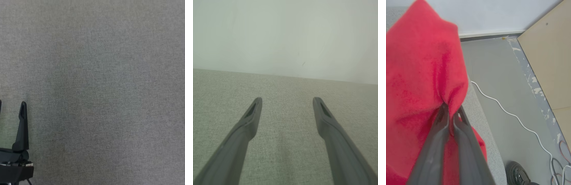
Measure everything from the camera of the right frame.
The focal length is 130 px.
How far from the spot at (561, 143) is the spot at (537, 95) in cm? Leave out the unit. 30.0
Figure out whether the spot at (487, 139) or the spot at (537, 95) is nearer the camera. spot at (487, 139)
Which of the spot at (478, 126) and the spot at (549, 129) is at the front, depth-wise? spot at (478, 126)
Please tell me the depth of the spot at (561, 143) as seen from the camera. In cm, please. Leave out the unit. 77.1
